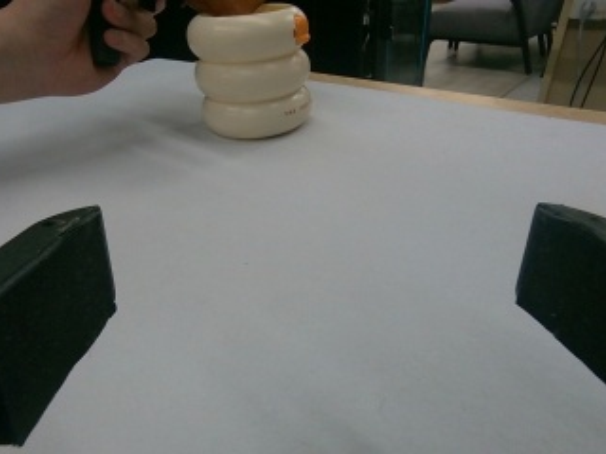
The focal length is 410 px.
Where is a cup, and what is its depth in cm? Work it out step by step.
Pixel: (254, 80)
Edges: (197, 81), (310, 64)
Size in the image = sqrt((310 - 197)^2 + (81 - 64)^2) = 114 px
True size ≈ 9.8 cm
Depth = focal length * true size / size in the image = 410 * 9.8 / 114 = 35.2 cm
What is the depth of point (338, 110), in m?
0.416
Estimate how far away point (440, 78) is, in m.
2.966
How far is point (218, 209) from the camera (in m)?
0.273
